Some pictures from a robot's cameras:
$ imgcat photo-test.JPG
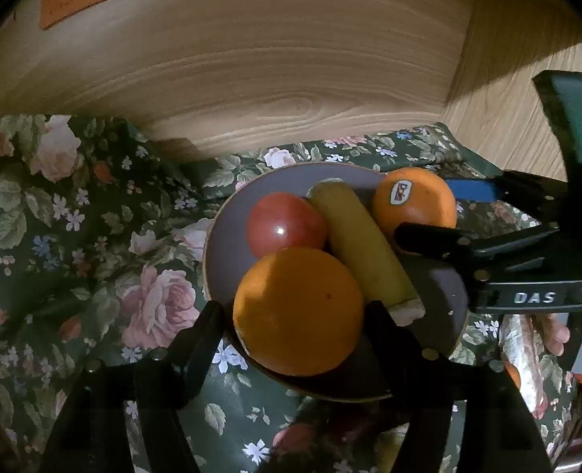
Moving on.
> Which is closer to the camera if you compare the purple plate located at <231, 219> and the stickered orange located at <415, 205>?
the stickered orange
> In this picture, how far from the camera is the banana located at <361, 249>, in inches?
5.5 in
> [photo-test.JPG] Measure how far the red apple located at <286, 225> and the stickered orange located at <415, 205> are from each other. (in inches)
3.3 in
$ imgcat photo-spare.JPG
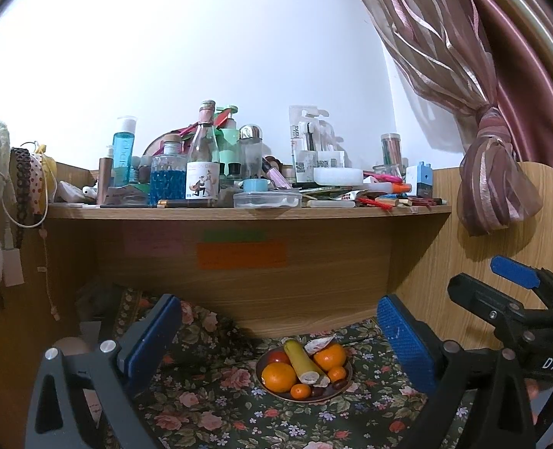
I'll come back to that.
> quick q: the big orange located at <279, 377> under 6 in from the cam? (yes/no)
no
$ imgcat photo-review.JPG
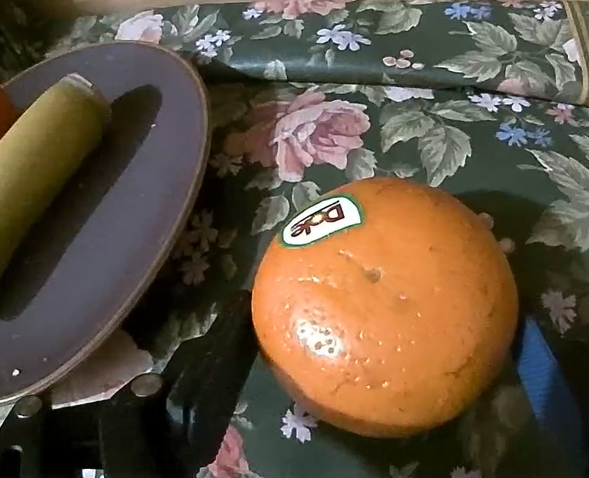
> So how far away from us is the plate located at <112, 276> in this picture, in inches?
5.6 in
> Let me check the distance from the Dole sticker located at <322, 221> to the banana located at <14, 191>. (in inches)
5.1 in
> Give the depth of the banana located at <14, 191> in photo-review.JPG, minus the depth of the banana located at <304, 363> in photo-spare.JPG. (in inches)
-8.6 in
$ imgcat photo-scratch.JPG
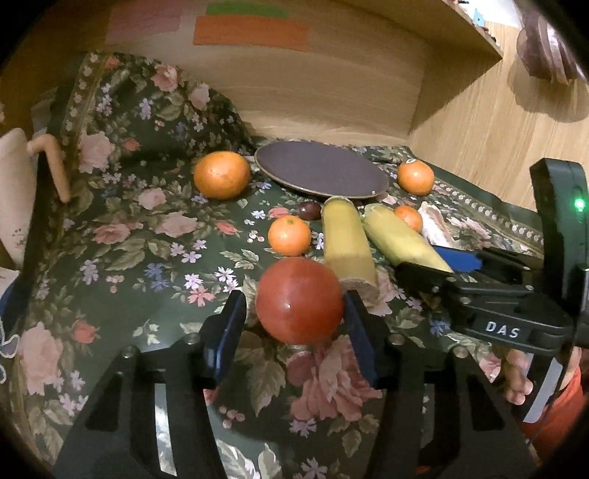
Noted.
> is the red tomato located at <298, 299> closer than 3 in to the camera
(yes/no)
no
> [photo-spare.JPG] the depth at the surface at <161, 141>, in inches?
17.7 in
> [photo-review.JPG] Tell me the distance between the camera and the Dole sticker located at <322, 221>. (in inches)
3.8 in
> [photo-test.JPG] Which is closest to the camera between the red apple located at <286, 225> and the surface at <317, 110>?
the red apple located at <286, 225>
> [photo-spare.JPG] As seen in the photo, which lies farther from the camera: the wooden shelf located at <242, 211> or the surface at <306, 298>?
the surface at <306, 298>
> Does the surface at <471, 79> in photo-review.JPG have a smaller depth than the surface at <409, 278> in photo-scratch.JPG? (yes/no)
no
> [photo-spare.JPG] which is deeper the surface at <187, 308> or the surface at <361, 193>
the surface at <187, 308>
